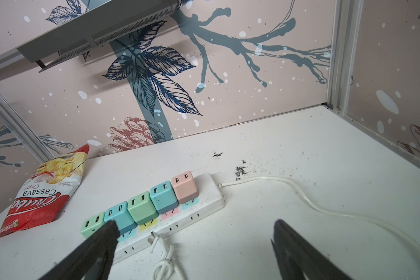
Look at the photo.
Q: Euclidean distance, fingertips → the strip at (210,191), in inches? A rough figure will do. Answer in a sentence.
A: The Euclidean distance from the gripper fingertips to the strip at (210,191) is 9 inches.
